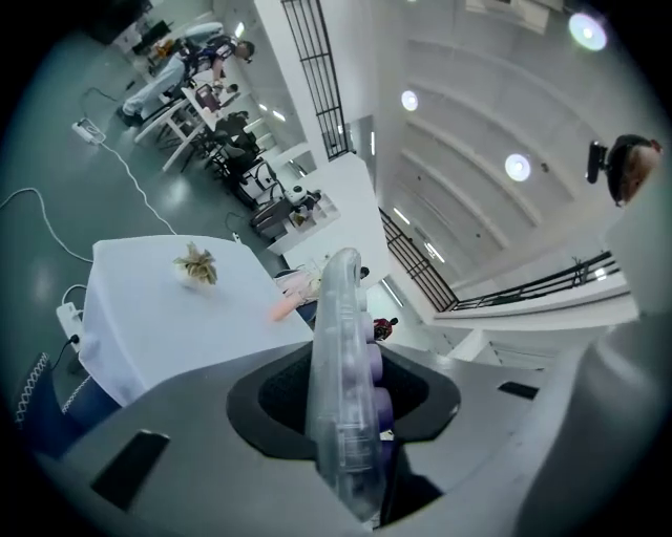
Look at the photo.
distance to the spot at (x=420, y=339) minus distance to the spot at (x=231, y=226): 2.94 metres
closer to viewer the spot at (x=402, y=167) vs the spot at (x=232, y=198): The spot at (x=232, y=198)
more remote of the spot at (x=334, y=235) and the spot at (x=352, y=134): The spot at (x=352, y=134)
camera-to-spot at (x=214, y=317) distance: 0.29 metres
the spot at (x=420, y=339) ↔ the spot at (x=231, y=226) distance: 6.50 metres
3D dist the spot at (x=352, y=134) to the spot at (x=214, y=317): 8.42 metres
